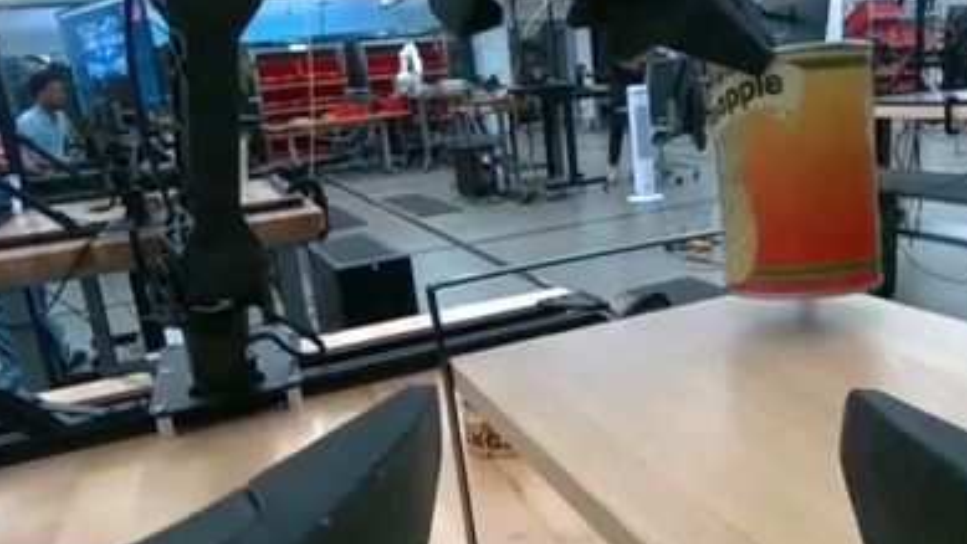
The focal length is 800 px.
The overall length of the orange can works out to 0.10 metres.
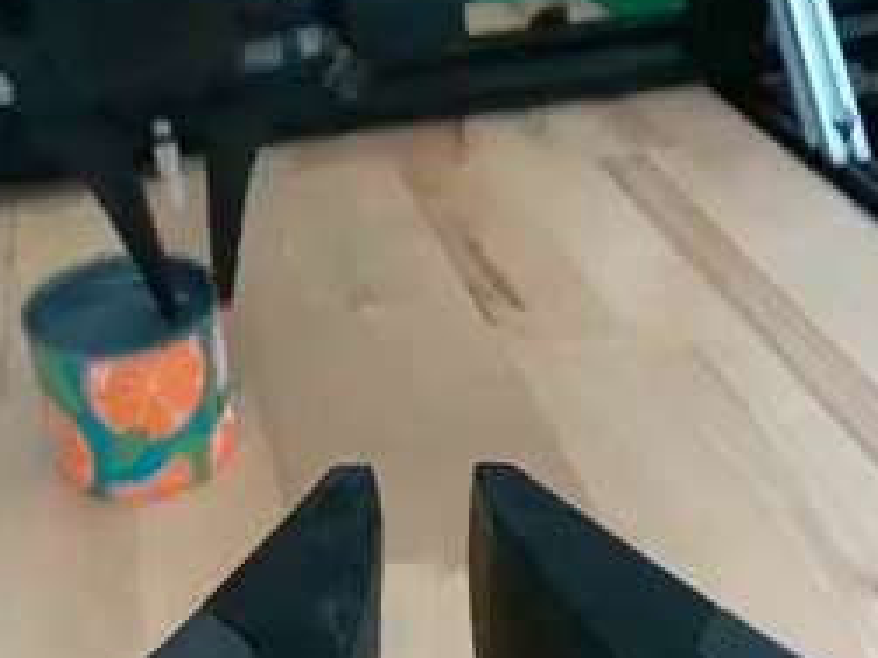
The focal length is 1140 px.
The overall length of the tin works out to 0.08 metres.
